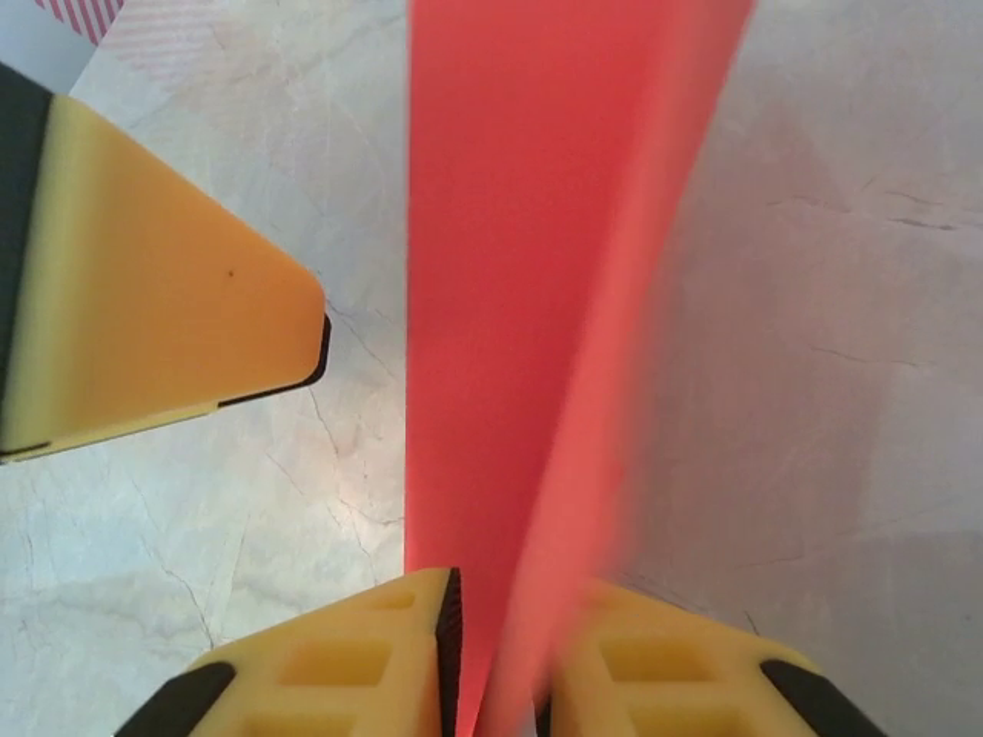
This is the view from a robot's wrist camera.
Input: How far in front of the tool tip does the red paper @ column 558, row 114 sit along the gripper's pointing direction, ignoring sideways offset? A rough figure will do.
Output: roughly 11 cm
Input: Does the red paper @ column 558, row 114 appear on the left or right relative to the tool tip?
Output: right
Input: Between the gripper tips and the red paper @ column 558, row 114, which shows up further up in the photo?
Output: the red paper @ column 558, row 114
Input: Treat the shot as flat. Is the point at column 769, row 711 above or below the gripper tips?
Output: below
